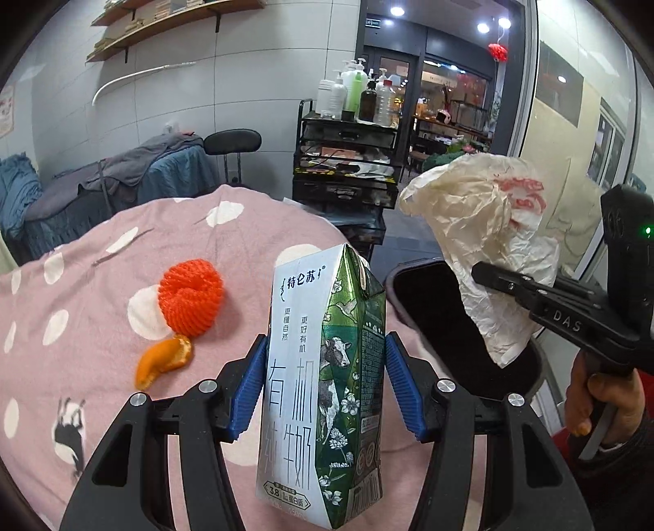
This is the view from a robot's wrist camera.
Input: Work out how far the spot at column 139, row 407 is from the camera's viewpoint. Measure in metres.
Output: 0.054 m
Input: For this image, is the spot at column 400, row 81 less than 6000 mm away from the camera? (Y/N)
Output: Y
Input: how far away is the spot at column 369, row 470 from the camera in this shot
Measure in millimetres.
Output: 80 mm
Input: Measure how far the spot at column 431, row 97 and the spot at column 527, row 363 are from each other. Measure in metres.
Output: 4.572 m
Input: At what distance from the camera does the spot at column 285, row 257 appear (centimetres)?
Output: 30.1 cm
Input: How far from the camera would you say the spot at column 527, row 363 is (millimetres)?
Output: 301 mm
